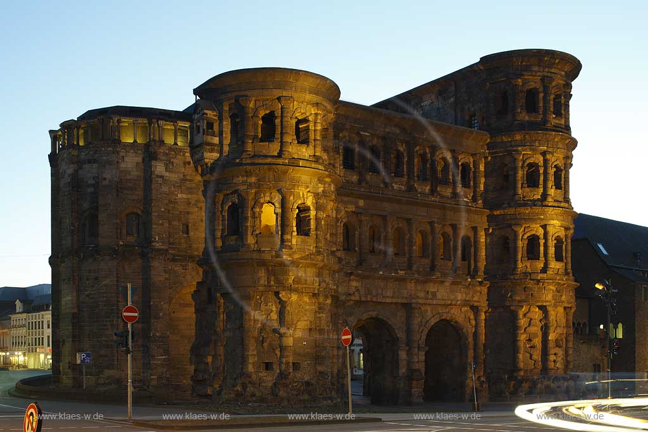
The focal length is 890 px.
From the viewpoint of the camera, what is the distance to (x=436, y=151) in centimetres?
5447

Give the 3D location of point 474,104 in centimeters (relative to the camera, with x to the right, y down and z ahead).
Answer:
(985, -731, 5800)

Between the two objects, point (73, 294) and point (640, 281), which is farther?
point (640, 281)

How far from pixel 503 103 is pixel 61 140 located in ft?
89.8

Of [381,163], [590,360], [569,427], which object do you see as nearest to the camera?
[569,427]

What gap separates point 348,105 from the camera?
4972 centimetres

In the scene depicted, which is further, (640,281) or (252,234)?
(640,281)

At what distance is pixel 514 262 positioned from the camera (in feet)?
181

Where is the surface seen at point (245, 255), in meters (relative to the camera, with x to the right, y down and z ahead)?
(-3.83, 1.95, 43.53)

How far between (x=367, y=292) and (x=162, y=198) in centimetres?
1253

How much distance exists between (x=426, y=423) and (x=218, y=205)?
18337 mm

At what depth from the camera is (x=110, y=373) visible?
1725 inches

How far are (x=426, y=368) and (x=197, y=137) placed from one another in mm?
21369

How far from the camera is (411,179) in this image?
2088 inches

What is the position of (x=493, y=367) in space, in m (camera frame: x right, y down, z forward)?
(10.55, 9.43, 55.38)

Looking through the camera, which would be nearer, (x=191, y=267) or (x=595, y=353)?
(x=191, y=267)

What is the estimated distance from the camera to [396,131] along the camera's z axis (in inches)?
2071

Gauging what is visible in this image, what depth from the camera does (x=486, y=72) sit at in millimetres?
56750

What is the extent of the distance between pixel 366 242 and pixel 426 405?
9.97m

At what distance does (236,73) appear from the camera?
45188 millimetres

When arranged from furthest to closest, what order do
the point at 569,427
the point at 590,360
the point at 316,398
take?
the point at 590,360, the point at 316,398, the point at 569,427

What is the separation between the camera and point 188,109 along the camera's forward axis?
51.2 metres

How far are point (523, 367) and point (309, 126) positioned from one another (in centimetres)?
2086
